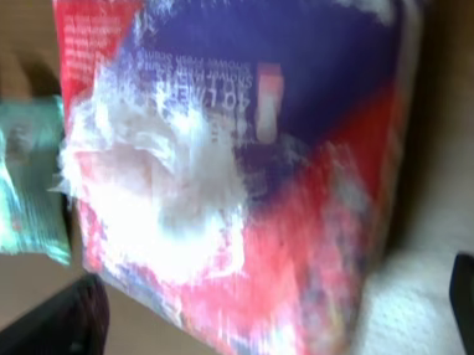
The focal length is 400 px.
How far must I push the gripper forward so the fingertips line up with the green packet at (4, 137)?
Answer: 146 mm.
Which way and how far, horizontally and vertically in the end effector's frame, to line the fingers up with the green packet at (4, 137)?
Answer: 157 mm left, 20 mm down.
